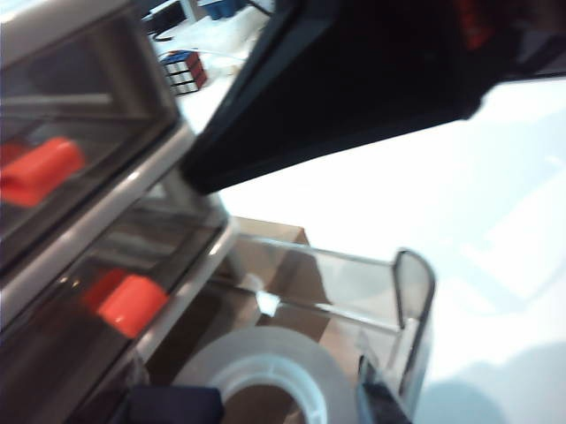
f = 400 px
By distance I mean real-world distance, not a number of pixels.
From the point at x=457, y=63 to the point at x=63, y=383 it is 14.7 cm.
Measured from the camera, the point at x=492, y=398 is 23.2 cm away.
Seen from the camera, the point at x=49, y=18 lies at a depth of 10.8 cm.
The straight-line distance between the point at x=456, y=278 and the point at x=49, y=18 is 28.5 cm.
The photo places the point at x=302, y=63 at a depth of 11.1 cm.
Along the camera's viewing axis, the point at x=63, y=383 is 12.5 cm out.
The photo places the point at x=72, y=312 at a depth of 12.4 cm.
